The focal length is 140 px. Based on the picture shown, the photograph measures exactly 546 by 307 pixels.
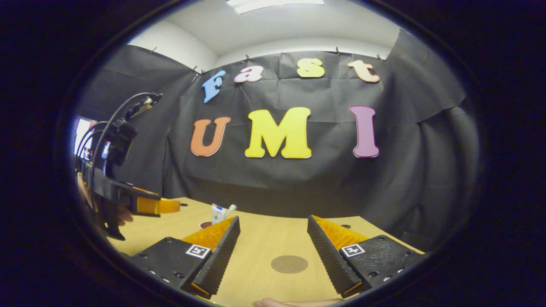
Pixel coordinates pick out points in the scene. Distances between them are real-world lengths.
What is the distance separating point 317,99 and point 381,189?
674mm

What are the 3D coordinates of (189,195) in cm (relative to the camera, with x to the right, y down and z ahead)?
(-61.8, 31.9, 81.8)

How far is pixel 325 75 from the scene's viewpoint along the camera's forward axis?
2.436 feet

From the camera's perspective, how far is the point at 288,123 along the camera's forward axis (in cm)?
73.5

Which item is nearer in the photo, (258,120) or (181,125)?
(258,120)

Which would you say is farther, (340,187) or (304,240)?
(340,187)

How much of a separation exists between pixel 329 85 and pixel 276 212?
3.027ft

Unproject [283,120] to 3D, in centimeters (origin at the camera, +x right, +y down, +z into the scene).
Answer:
(5.1, -23.9, 75.0)

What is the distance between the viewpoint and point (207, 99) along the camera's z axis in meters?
0.98

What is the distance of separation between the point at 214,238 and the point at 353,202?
2.267ft

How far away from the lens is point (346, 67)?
0.70m

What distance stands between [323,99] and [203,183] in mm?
948

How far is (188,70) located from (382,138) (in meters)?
1.88

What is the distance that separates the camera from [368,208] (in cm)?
54.1

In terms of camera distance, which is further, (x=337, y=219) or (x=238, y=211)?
(x=238, y=211)

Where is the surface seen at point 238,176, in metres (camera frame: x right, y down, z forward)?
(-0.202, 0.124, 0.740)

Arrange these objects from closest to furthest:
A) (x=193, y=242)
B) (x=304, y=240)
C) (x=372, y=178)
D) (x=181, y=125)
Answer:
(x=193, y=242) → (x=304, y=240) → (x=372, y=178) → (x=181, y=125)

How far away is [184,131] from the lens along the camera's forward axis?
0.94 meters

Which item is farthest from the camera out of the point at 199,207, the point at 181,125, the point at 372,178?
the point at 181,125

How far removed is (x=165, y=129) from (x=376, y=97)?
161.2 cm

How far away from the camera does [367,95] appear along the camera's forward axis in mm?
609

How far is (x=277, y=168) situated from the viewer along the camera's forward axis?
0.71m

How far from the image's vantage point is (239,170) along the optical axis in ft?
2.45
